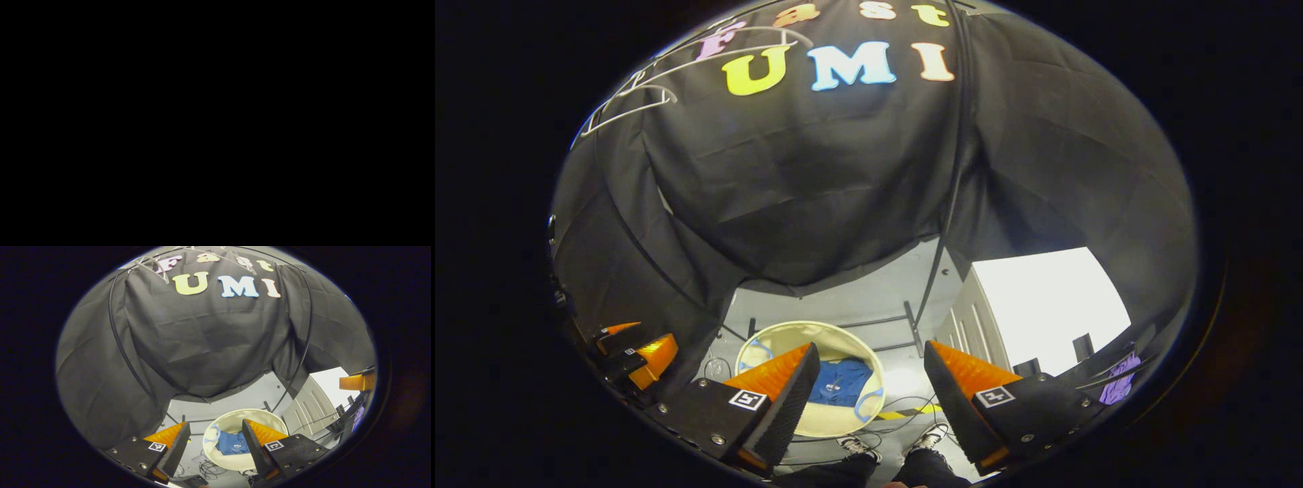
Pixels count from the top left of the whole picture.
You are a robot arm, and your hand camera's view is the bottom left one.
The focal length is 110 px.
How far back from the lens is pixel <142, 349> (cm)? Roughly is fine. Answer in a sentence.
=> From the lens, pixel <142, 349> is about 80 cm away.
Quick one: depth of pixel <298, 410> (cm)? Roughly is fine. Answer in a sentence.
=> In camera coordinates, pixel <298, 410> has a depth of 59 cm.
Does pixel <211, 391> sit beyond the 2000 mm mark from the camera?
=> No
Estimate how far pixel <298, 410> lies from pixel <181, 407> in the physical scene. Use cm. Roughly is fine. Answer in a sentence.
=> Pixel <181, 407> and pixel <298, 410> sit about 124 cm from each other.
